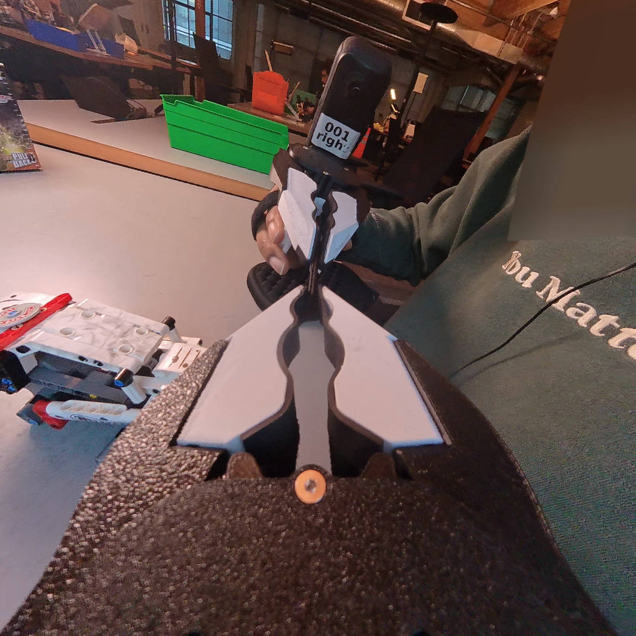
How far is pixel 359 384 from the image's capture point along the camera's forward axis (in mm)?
79

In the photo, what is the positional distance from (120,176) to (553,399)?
0.746m

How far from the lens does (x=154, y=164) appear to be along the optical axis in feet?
1.925

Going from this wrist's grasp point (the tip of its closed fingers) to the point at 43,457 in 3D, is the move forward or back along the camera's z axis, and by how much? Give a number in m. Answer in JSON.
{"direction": "forward", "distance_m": 0.024}

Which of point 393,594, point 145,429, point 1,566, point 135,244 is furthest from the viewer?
point 135,244

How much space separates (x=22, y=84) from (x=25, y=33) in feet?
1.405

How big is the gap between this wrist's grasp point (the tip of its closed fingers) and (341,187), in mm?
136

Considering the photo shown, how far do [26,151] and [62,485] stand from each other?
1.890 feet

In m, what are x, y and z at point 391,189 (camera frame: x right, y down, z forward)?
(0.271, -0.472, 0.985)

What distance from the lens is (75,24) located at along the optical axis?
2259 millimetres

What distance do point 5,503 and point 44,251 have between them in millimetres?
293

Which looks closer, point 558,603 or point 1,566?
point 558,603

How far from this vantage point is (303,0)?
4.788 meters

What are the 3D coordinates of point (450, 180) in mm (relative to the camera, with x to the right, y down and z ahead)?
(1663, -1722, 3346)

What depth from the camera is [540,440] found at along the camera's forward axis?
151mm

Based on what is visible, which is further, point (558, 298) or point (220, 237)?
point (220, 237)

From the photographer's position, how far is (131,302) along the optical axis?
29.8 centimetres

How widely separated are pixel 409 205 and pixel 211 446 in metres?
1.185

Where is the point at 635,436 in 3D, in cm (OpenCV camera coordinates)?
(14.9, 5.5, 12.5)

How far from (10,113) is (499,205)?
71.4cm

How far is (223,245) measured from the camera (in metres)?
0.443

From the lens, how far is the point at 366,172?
4.042 m

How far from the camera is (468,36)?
483.9 centimetres

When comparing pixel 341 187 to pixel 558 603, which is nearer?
pixel 558 603

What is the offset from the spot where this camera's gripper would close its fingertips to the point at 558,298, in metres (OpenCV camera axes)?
(0.162, 0.001, 0.027)

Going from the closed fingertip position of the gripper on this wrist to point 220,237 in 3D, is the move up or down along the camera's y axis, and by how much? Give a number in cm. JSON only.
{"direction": "up", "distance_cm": 12.4}

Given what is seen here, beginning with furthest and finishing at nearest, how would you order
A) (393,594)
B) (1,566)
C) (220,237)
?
(220,237), (1,566), (393,594)
